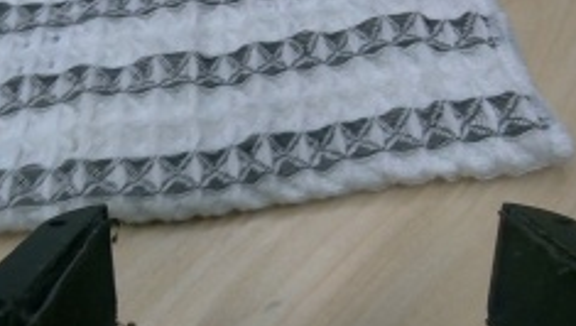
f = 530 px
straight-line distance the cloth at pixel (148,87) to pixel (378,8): 3.0 in
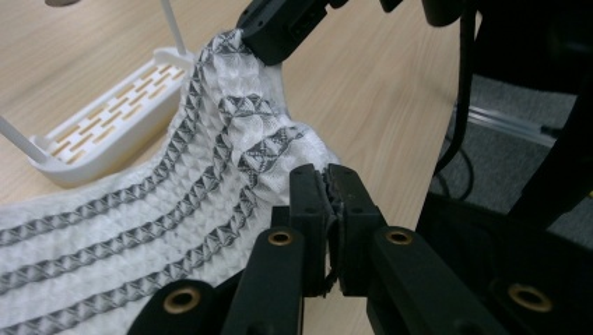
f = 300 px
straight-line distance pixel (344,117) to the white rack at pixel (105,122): 8.5 in
